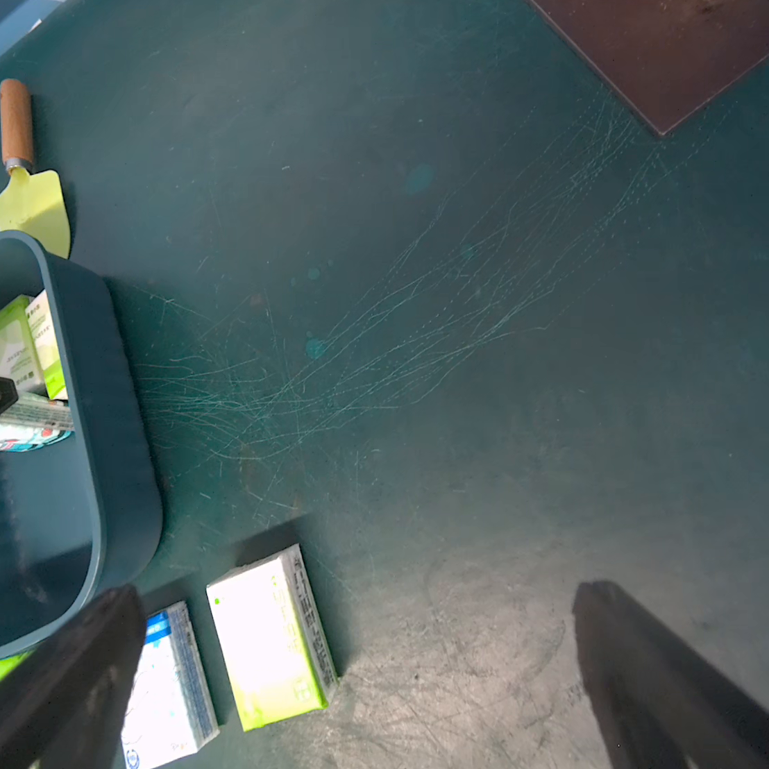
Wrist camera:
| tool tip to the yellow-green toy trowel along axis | 13.5 inches |
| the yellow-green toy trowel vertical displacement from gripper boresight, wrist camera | 0.7 inches up |
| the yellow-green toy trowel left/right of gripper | left |
